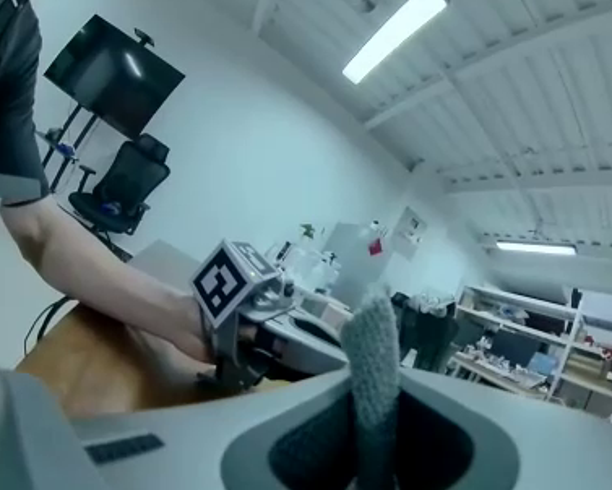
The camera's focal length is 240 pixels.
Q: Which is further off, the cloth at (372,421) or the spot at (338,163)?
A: The spot at (338,163) is more distant.
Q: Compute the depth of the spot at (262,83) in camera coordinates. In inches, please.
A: 105.1 inches.
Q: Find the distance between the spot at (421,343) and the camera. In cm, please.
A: I'd say 186.5 centimeters.
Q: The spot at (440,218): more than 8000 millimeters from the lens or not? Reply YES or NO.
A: NO
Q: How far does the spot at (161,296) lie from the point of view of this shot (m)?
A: Approximately 0.286 meters.
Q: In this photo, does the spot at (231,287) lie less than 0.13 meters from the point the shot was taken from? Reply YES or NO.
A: NO
